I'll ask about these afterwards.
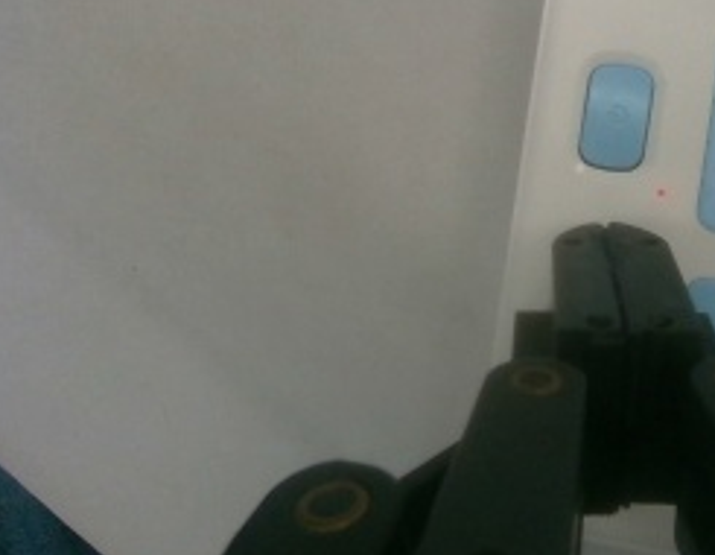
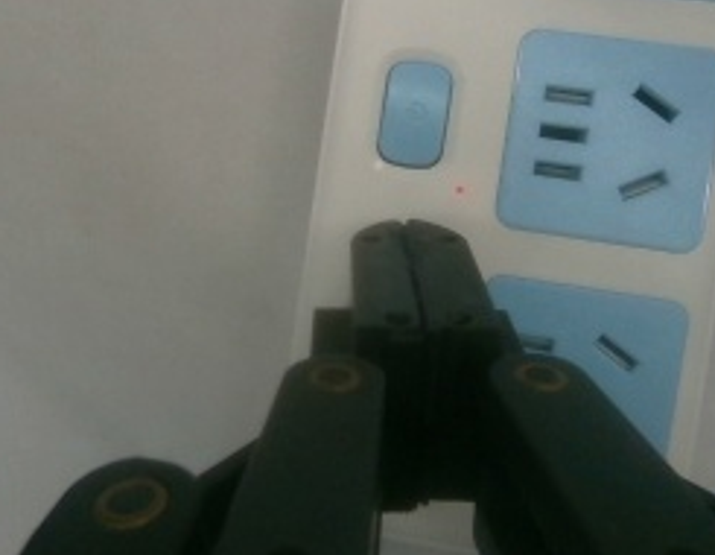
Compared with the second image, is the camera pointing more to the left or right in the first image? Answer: left
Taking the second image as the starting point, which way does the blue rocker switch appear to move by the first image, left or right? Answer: right
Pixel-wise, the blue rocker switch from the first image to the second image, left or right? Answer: left
